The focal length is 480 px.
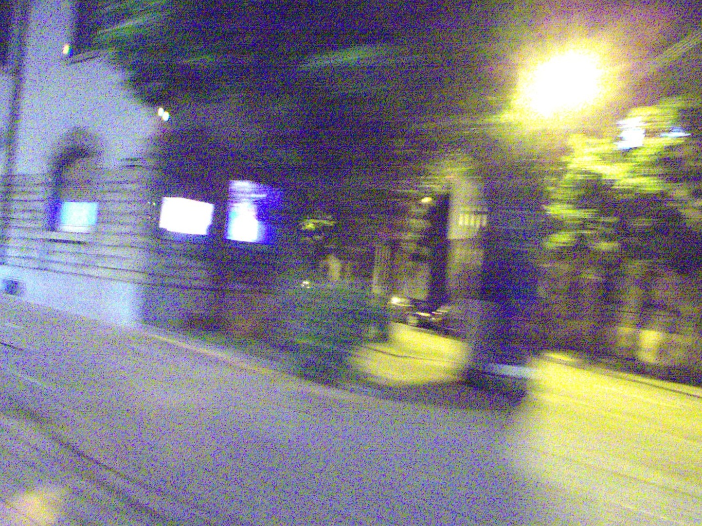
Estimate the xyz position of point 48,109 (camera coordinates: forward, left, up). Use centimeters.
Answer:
(1013, 650, 319)

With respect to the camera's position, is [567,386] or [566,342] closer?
[567,386]

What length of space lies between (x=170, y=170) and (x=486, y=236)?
5.74 m

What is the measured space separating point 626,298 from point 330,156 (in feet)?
57.1

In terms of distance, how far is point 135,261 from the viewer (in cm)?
834

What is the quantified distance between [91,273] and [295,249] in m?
4.41

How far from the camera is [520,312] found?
8.24m

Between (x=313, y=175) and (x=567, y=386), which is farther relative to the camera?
(x=567, y=386)

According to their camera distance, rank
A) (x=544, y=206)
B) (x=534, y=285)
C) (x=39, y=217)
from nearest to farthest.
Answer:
(x=544, y=206)
(x=534, y=285)
(x=39, y=217)

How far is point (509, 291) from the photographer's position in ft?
27.2

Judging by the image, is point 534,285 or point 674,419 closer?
point 534,285

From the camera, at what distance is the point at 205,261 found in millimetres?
9182

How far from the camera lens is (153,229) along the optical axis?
841 centimetres

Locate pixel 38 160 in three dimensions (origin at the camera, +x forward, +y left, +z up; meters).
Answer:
(10.19, 6.78, 2.15)

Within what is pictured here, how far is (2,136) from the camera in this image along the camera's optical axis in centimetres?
1071

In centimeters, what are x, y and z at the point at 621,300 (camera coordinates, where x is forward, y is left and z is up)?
(2029, -1116, -149)

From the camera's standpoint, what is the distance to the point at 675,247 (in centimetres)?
1472

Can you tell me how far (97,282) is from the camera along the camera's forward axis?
8.75 m

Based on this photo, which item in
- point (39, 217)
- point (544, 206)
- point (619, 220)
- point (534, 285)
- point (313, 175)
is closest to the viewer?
point (313, 175)

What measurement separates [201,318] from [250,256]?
158 cm

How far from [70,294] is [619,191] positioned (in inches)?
563

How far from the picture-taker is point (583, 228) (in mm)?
18466

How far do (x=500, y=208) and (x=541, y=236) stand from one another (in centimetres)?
83
